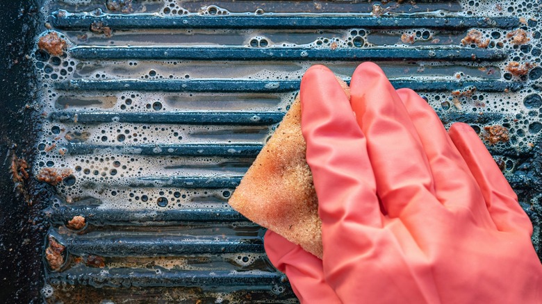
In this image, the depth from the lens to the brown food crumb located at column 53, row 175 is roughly twenty-nine centimetres.
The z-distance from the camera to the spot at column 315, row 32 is twenty-nine centimetres.
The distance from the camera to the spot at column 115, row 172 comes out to twenty-nine centimetres.
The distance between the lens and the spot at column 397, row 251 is twenty-two centimetres.
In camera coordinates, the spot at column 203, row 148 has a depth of twenty-nine centimetres.
